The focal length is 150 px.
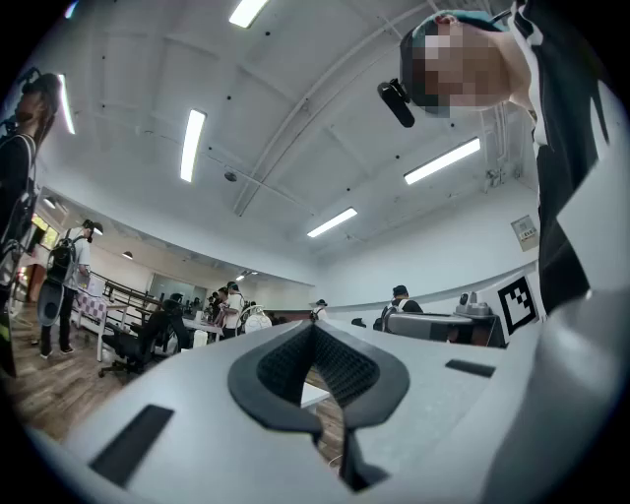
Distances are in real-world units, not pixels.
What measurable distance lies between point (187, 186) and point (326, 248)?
4.10 metres

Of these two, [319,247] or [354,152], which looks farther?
[319,247]

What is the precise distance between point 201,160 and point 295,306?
4.93 metres

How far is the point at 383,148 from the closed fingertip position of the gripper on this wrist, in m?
2.81

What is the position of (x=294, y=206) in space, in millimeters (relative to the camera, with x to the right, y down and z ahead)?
(-450, -1024, 3327)

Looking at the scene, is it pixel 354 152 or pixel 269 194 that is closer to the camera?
pixel 354 152

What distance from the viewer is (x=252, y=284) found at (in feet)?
21.57

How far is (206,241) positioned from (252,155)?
6.685ft

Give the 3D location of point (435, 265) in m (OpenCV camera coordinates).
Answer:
(2.436, 0.296, 2.506)

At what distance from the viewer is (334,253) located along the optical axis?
4.53 meters

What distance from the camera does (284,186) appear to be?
2.86 meters

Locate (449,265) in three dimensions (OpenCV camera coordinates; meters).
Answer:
(2.626, 0.286, 2.308)

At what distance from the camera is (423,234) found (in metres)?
2.82

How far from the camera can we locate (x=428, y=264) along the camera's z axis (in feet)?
8.57

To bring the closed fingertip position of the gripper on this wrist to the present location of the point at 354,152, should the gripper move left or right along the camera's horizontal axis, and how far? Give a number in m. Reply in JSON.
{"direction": "right", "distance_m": 0.635}

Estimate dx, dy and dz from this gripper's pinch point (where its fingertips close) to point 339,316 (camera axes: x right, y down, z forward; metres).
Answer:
(0.662, 1.738, 3.706)

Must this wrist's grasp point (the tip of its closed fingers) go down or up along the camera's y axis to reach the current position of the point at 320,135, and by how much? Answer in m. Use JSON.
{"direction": "up", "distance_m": 1.843}

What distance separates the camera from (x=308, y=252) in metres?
4.75

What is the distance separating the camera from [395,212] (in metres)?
3.14

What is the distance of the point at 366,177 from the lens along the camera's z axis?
2547 millimetres

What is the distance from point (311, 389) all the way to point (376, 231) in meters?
3.49

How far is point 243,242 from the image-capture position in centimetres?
343.3

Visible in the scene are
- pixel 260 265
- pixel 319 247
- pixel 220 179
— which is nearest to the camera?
pixel 220 179

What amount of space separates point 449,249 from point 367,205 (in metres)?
1.95

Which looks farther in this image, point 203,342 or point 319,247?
point 319,247

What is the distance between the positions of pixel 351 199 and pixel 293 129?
173.7cm

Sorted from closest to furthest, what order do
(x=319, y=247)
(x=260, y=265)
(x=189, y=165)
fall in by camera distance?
1. (x=189, y=165)
2. (x=260, y=265)
3. (x=319, y=247)
